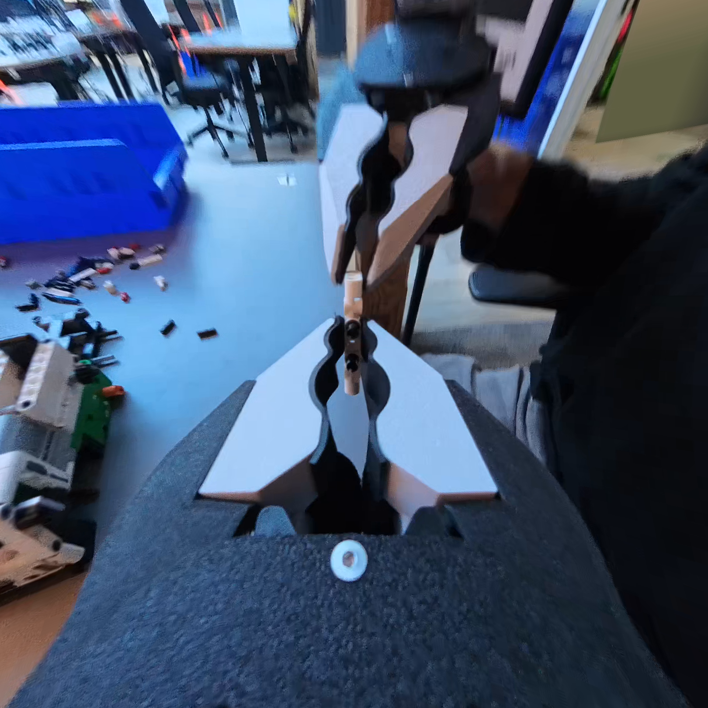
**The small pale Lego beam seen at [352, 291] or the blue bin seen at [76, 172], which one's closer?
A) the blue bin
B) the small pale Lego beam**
B)

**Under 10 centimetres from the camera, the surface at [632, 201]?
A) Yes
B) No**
B)

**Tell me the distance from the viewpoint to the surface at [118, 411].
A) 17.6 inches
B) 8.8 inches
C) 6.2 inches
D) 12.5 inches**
B)

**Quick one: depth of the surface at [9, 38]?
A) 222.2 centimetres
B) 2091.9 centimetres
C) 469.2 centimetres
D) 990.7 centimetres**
A)

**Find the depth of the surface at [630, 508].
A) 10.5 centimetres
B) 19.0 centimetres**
B)

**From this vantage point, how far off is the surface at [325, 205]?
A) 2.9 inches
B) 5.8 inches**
B)

